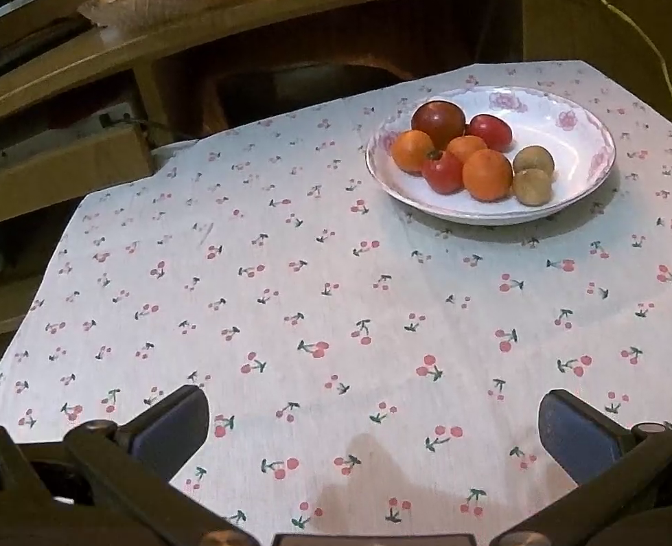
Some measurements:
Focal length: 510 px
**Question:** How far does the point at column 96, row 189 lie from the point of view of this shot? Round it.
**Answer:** 49 cm

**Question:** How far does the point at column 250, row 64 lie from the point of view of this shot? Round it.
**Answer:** 54 cm

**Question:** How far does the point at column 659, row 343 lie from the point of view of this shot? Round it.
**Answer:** 23 cm

